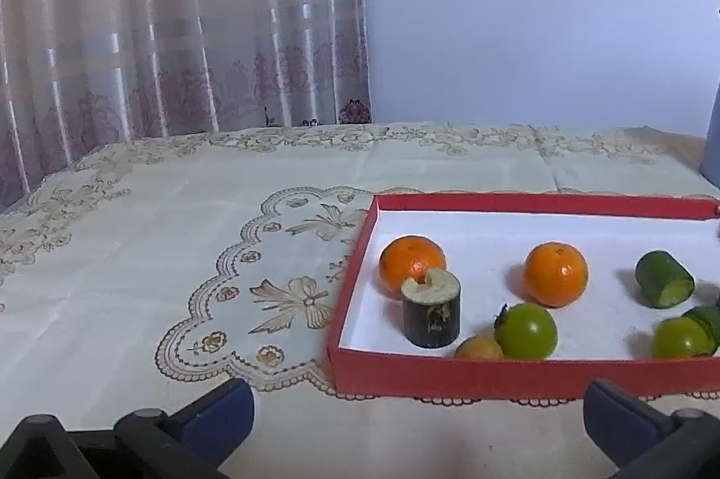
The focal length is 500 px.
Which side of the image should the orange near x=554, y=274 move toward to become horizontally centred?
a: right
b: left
b

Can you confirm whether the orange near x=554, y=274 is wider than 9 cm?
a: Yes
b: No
b

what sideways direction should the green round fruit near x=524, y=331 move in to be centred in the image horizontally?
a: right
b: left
b

